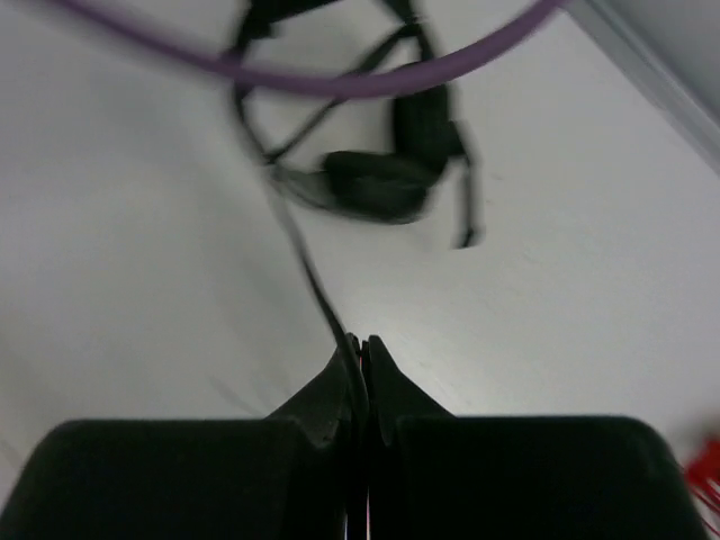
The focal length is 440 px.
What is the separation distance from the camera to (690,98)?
0.472m

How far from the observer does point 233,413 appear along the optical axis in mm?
411

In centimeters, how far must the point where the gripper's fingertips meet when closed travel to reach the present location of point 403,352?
28.0

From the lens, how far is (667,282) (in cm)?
43.5

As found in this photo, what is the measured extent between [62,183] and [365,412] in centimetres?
46.3

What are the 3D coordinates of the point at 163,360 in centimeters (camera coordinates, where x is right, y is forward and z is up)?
(-18.8, 41.3, -8.2)

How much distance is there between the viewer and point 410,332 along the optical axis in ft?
1.388

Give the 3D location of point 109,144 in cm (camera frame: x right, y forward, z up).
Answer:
(-24.8, 42.8, 12.6)

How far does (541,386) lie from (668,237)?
0.200 metres

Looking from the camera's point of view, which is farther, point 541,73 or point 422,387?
point 541,73

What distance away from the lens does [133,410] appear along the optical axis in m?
0.407

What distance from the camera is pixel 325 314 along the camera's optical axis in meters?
0.420

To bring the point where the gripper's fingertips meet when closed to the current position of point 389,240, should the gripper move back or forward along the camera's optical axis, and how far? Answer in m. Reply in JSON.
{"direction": "forward", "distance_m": 0.281}

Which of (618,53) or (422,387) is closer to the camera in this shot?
(422,387)

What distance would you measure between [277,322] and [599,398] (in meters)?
0.319

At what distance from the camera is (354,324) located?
1.384 ft

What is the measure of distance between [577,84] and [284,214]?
330 mm

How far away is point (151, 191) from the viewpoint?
42.6 cm

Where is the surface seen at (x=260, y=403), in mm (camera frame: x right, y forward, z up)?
(-96, 412, -122)

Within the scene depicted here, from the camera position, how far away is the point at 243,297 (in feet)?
1.380

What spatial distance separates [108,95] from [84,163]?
72 millimetres

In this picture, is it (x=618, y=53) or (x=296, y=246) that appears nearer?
(x=296, y=246)

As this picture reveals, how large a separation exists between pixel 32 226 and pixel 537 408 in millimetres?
514

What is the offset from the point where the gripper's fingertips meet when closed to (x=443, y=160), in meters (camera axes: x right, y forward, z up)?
(0.072, 0.234, 0.122)

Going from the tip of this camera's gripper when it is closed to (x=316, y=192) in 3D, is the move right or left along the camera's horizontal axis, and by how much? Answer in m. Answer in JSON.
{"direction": "left", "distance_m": 0.044}
